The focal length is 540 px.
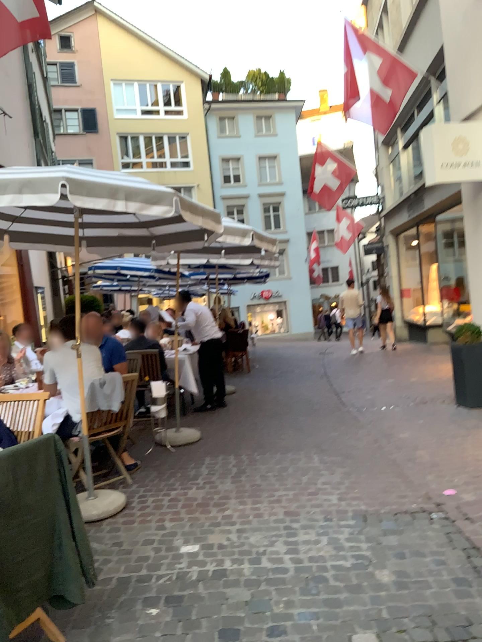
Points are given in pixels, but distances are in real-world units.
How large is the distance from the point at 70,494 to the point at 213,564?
3.11ft

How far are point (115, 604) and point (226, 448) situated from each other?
92.1 inches

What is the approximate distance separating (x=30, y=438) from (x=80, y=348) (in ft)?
4.76

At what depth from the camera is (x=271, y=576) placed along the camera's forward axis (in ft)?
8.56

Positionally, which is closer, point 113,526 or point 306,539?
point 306,539

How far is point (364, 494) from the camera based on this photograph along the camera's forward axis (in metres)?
3.62

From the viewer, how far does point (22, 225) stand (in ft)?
13.8

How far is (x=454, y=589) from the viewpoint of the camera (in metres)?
2.44

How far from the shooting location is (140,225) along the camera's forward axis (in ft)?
14.5

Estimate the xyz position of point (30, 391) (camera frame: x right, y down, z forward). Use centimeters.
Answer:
(-138, 51, 353)

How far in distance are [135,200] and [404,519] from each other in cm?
243

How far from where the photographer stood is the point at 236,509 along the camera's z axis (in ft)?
11.5

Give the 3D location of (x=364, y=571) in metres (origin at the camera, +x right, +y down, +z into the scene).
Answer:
(0.61, 1.26, 2.62)

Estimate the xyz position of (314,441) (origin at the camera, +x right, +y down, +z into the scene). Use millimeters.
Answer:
(663, 1144, 4816)

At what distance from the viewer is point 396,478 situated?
12.7 ft

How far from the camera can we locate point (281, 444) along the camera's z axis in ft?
15.8

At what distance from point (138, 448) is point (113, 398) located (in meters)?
1.16

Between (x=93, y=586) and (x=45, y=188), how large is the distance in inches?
77.8

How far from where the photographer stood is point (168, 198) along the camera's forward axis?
296 centimetres
